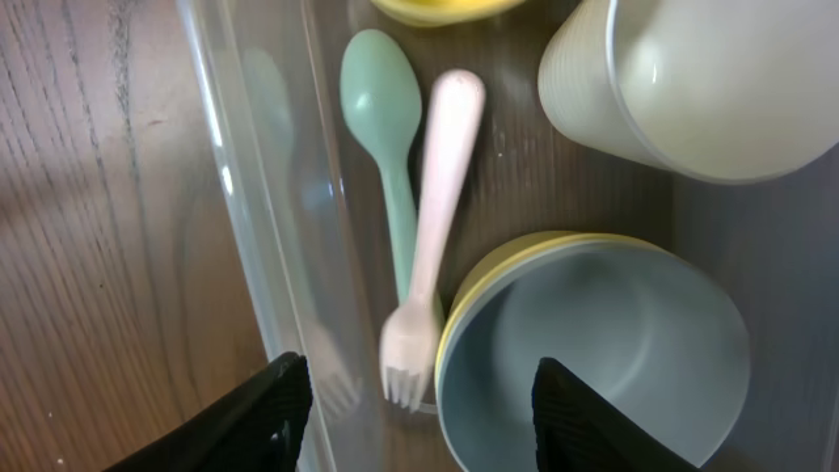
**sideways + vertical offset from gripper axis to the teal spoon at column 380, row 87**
Left: 0.016 meters and up: 0.052 meters

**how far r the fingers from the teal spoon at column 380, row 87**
0.136 meters

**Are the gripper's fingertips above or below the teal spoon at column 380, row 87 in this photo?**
Below

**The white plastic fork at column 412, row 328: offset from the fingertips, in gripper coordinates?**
Left: 0.002 meters, down: 0.055 meters and forward: 0.096 meters

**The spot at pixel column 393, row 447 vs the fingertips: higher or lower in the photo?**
Lower

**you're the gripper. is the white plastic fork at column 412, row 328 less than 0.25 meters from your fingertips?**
Yes

